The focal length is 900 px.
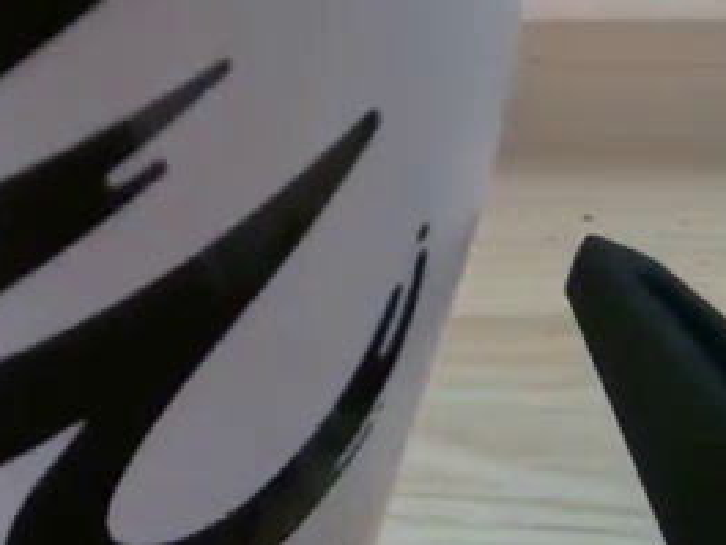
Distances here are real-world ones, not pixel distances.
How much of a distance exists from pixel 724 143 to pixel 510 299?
0.118 m

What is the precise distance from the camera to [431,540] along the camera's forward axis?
0.656 feet

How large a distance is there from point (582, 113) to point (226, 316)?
1.041 ft

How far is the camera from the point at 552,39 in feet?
1.325

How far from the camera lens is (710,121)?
0.350m

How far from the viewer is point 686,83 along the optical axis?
37.2cm

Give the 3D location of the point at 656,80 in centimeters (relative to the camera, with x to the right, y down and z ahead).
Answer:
(10.7, -7.2, 37.4)

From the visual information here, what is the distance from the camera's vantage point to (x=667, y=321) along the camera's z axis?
0.112m

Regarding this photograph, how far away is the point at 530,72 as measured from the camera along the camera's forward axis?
1.242ft

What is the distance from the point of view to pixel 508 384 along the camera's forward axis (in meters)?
0.241

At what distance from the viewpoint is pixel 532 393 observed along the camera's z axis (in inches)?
9.39

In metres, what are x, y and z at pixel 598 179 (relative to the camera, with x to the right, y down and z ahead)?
(0.074, -0.030, 0.318)

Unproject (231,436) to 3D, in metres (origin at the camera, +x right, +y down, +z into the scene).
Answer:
(-0.009, 0.011, 0.058)

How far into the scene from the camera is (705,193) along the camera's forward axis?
314 millimetres

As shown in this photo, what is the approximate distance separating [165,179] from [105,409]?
0.050 ft
